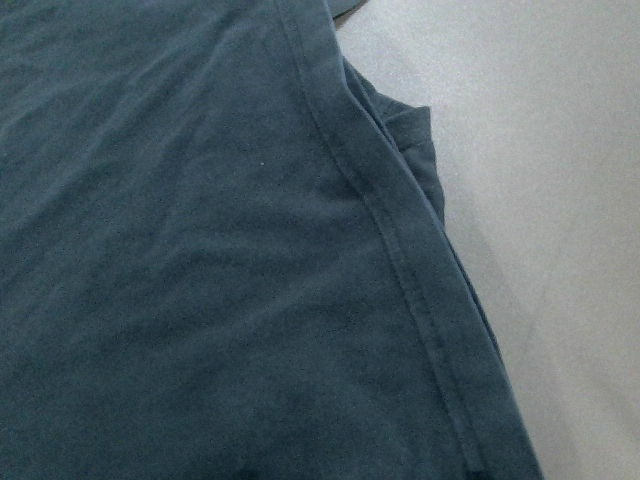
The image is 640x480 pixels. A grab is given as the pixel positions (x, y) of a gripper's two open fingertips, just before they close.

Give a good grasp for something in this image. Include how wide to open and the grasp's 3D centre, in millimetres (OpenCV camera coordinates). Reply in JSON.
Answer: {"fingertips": [[341, 141], [399, 112]], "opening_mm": 27, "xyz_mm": [20, -46, 192]}

